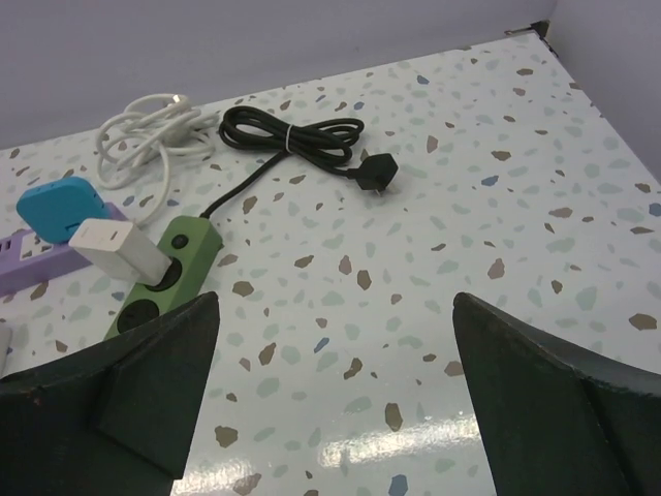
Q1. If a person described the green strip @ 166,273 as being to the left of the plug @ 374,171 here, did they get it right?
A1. Yes.

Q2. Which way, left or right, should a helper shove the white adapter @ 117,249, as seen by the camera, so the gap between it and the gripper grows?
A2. Left.

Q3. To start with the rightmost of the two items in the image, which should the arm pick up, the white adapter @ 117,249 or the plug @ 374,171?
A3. The plug.

